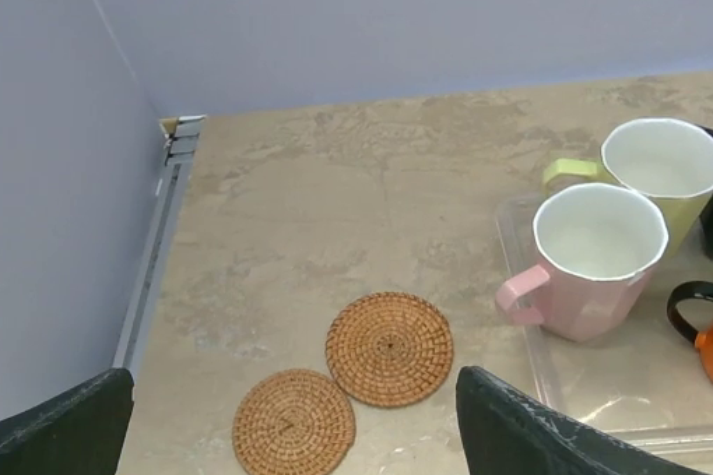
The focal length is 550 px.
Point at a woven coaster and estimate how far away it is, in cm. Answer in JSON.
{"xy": [389, 347], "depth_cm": 46.5}
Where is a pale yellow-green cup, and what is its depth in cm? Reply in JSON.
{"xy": [666, 158], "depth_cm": 41.1}
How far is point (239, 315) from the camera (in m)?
0.512
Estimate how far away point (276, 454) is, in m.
0.430
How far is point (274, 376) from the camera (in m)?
0.468
